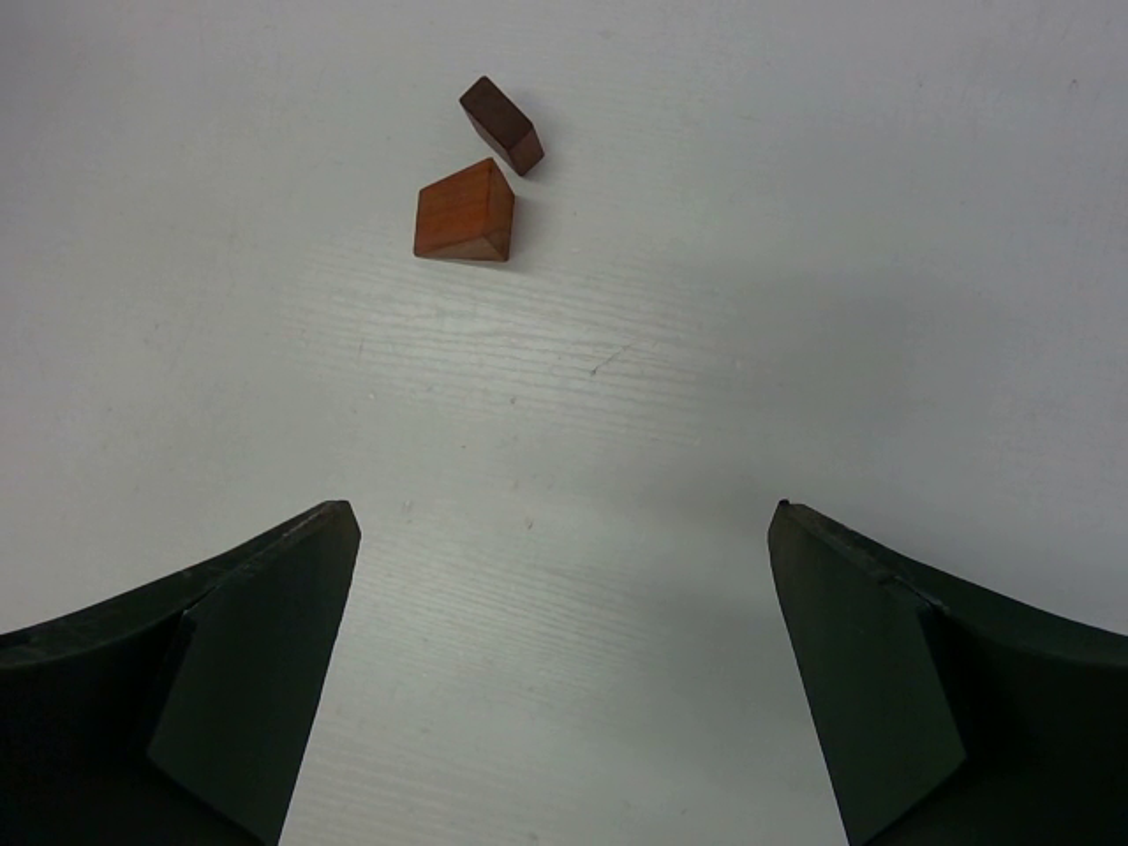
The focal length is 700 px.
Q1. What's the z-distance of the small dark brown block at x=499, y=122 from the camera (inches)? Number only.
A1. 10.3

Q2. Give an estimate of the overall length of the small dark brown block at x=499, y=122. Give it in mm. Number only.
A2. 37

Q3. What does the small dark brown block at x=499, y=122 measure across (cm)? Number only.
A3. 1.6

